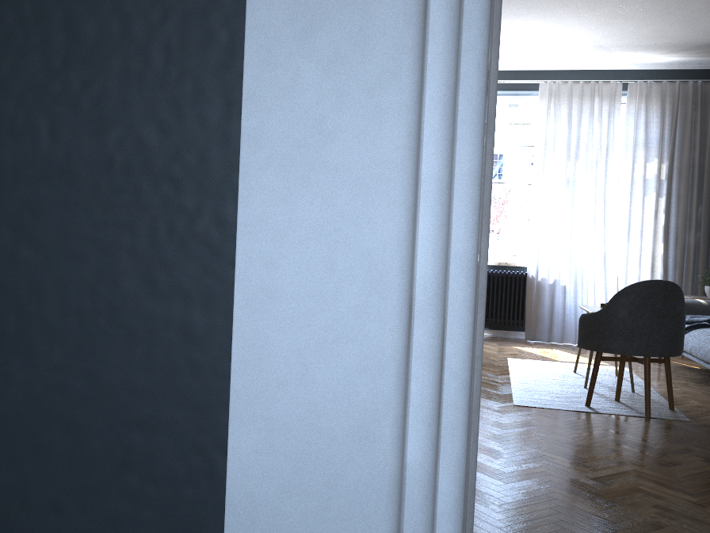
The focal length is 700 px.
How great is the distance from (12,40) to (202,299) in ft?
0.56

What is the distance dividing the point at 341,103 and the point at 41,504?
0.85 feet

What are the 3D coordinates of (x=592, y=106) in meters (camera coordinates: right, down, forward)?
(2.48, -1.67, 7.41)

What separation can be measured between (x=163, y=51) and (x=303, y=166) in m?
0.11

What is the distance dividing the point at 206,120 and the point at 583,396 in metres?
4.67

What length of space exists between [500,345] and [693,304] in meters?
1.82

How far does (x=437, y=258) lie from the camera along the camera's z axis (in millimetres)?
310

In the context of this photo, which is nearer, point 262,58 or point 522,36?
point 262,58

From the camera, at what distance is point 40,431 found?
1.20ft

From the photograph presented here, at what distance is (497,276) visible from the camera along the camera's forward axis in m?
7.73

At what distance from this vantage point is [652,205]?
290 inches

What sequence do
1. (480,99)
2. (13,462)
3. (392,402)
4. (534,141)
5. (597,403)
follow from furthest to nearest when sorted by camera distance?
(534,141), (597,403), (13,462), (480,99), (392,402)

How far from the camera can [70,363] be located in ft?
1.19

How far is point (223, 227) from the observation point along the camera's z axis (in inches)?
13.6

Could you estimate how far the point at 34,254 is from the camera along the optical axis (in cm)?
36

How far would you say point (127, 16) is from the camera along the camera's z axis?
352 mm

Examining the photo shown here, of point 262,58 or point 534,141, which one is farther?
point 534,141

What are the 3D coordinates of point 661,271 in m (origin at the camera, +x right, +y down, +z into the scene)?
(3.18, 0.05, 7.35)

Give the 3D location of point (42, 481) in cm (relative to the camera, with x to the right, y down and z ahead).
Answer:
(-16, 11, 37)

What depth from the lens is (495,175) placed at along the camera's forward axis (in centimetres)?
804

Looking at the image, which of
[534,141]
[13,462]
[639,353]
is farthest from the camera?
[534,141]

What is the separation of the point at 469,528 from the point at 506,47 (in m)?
6.59

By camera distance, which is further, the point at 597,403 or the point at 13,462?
the point at 597,403
